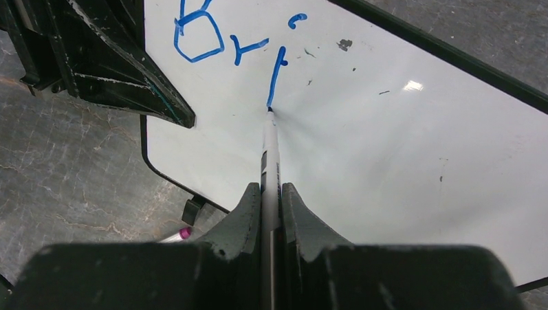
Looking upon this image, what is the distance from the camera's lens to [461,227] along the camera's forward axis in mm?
183

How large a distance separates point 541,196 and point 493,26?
23.1 centimetres

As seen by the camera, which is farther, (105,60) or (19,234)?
(19,234)

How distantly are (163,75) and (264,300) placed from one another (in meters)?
0.161

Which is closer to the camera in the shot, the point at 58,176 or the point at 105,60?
the point at 105,60

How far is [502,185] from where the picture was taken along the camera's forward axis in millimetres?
154

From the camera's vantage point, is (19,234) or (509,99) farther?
(19,234)

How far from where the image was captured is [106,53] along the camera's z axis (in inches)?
7.49

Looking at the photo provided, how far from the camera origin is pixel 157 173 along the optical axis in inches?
11.08

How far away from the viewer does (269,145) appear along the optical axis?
0.521ft

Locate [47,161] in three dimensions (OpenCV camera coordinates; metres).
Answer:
(-0.234, 0.007, 0.306)

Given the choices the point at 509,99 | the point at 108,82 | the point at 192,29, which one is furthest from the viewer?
the point at 108,82

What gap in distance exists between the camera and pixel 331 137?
0.177 meters

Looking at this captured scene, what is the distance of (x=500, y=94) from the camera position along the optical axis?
0.126 metres

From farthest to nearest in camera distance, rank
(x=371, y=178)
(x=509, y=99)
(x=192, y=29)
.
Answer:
(x=371, y=178) → (x=192, y=29) → (x=509, y=99)

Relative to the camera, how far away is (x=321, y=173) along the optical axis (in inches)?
7.89

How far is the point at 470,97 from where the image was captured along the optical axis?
13.2cm

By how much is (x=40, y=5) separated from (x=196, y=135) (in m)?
0.115

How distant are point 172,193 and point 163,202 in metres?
0.013

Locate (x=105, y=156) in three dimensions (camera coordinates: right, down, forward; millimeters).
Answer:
(-173, 1, 305)

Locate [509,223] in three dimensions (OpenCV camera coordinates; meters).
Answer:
(0.135, 0.039, 0.167)

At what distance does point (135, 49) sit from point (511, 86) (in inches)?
7.83

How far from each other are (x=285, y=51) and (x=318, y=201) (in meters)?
0.114
